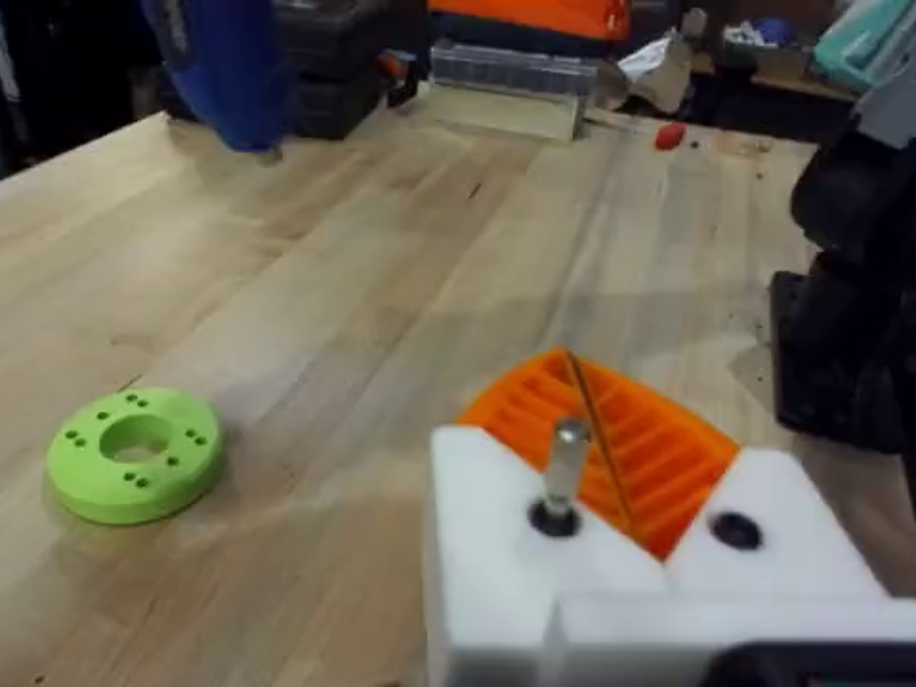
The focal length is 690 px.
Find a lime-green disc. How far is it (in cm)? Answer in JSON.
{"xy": [134, 449], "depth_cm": 38.7}
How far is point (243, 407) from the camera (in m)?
0.42
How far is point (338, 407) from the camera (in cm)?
42.9
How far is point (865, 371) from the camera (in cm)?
44.6
